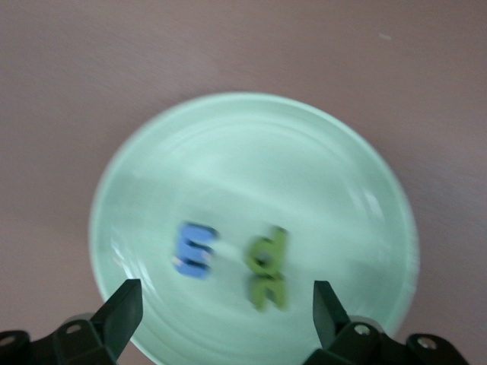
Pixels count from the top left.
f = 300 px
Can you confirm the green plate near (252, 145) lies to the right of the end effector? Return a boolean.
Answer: True
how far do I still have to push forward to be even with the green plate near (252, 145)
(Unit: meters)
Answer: Close to 0.032 meters.
